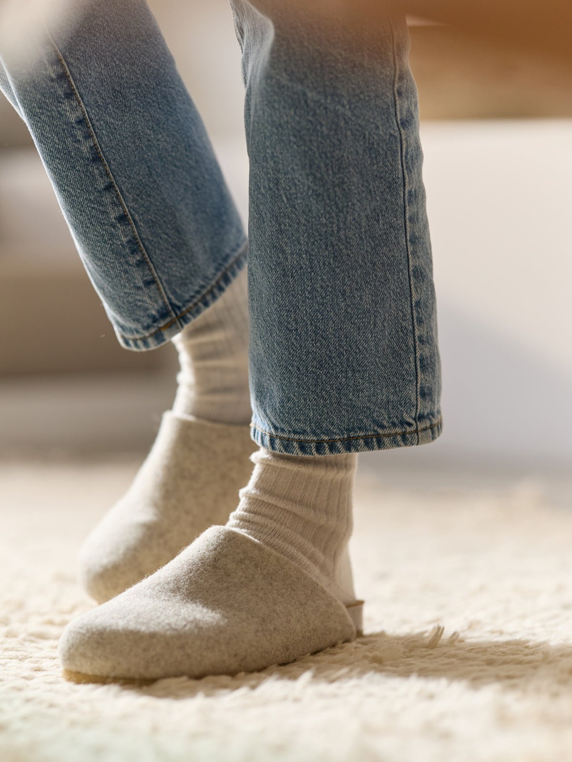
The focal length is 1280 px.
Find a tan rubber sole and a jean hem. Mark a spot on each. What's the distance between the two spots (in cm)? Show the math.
Tan rubber sole: pixel (96, 678), depth ≈ 98.3 cm
Jean hem: pixel (346, 441), depth ≈ 99.7 cm
Offset across the image ≈ 26.5 cm
Depth offset = 99.7 - 98.3 = 1.4 cm
Distance = sqrt(offset across the image^2 + depth offset^2) = sqrt(26.5^2 + 1.4^2) = 26.5 cm
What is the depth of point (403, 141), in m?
0.979
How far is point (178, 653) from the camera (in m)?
0.971
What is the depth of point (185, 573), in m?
1.024
